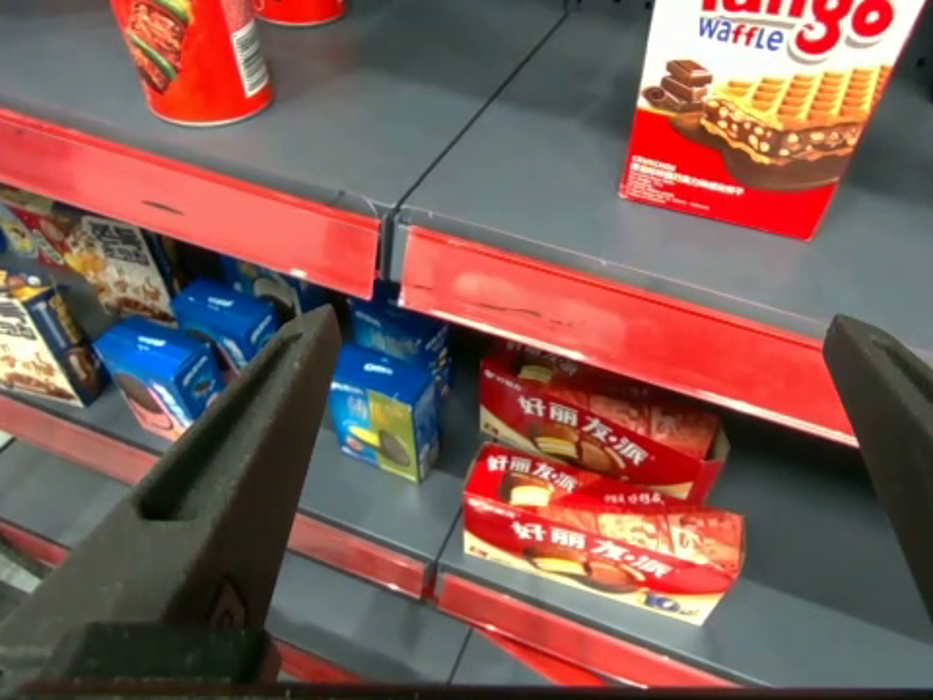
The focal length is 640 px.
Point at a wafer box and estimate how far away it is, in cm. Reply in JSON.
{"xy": [766, 69], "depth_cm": 26.6}
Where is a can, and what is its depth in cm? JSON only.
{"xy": [191, 39], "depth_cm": 32.0}
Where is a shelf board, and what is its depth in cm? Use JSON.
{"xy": [646, 288], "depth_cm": 29.7}
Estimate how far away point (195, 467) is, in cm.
8.3
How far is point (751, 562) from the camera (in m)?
0.640
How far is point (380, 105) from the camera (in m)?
0.381
